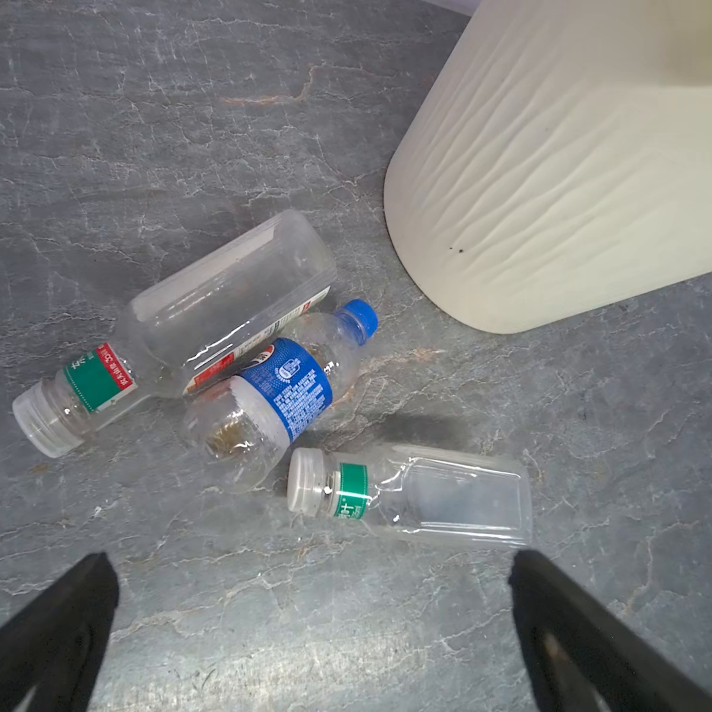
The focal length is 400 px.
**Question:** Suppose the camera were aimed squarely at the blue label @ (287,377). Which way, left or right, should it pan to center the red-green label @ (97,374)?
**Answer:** left

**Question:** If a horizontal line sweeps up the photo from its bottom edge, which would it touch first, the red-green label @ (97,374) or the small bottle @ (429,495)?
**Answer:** the small bottle

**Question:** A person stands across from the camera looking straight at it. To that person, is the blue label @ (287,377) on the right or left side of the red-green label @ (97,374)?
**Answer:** left

